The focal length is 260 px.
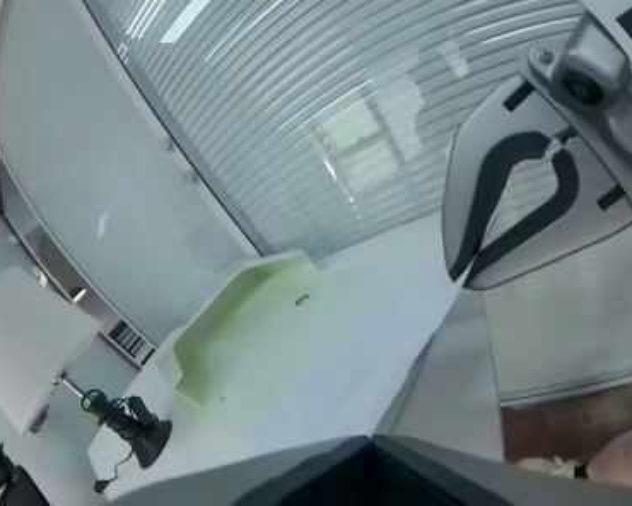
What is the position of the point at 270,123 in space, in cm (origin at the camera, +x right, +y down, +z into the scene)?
(-9.5, -26.0, 52.1)

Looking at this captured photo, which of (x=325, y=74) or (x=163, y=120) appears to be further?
(x=163, y=120)

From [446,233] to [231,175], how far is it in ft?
1.903

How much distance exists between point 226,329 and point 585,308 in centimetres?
82.3

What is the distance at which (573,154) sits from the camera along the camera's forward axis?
83mm

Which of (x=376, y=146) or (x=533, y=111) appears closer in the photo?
(x=533, y=111)

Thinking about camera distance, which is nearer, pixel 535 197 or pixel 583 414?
pixel 535 197

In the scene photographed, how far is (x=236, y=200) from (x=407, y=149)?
0.415 metres

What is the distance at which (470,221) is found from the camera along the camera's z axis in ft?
0.409

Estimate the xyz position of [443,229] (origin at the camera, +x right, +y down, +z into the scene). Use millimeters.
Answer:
(71, -15, 137)

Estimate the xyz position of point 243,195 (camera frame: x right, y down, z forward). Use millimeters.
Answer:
(-175, -140, 638)

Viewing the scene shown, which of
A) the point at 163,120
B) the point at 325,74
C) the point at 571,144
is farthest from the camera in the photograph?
the point at 163,120

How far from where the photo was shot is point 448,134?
0.398 m

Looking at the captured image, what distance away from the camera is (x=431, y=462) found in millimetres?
63

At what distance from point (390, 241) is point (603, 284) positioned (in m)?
0.474

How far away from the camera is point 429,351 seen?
0.198 meters

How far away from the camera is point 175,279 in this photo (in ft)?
2.952

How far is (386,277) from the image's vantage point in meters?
0.355

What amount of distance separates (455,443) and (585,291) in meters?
0.542

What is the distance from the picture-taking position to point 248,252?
2.237 ft

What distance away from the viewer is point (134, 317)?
3.973ft

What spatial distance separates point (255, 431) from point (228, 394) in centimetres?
11.6

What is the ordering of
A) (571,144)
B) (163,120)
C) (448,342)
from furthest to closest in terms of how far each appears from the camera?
(163,120) → (448,342) → (571,144)
